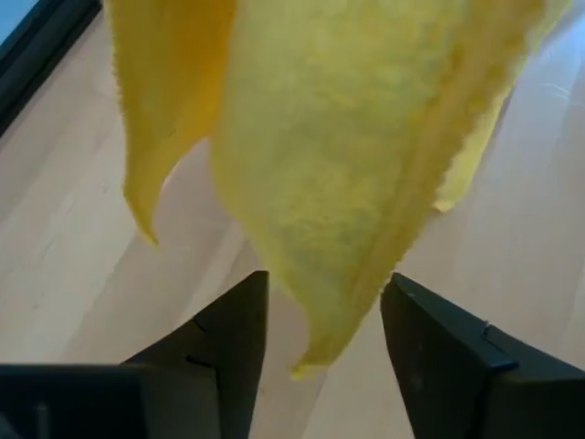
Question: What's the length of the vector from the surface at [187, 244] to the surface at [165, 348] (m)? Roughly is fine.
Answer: It comes to 0.18 m.

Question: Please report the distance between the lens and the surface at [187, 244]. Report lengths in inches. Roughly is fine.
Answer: It's 9 in away.

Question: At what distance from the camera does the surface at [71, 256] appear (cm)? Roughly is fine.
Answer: It's about 23 cm away.

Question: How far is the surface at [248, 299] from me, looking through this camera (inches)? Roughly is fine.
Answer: Somewhere near 3 in.

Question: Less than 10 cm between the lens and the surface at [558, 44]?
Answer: nope

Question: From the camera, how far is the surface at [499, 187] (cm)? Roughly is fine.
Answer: That's 28 cm.

